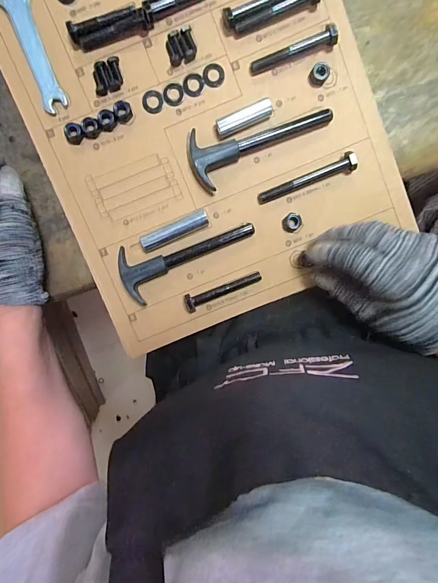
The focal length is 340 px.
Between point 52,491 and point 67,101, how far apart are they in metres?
0.353

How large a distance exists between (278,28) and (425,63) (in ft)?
0.461

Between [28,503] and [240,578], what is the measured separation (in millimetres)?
228

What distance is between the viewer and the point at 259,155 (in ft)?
1.046

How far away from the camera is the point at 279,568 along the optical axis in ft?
0.529

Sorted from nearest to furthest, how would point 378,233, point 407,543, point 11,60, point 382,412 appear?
point 407,543 → point 382,412 → point 378,233 → point 11,60

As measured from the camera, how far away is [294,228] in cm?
32.2

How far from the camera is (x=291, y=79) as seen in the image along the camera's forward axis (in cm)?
31.1

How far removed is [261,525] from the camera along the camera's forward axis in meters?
0.179

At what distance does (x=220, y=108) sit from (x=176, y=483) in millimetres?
302

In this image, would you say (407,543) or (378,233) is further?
(378,233)

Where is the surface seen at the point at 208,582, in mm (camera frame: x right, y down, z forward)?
(-5, 138, 163)

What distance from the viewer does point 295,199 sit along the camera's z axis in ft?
1.062

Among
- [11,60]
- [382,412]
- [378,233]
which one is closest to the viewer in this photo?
[382,412]

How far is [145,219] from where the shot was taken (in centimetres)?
32.5

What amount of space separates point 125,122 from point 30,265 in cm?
15.5

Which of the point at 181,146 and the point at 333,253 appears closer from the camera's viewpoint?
the point at 333,253

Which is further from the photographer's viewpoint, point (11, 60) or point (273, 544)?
point (11, 60)

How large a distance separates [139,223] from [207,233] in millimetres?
64

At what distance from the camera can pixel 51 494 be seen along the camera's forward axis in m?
0.311

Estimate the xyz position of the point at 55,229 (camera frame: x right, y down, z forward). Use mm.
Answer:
(-160, -60, 336)

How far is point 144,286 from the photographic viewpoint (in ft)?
1.090

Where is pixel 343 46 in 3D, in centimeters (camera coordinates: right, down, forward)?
(11.0, -21.7, 30.4)
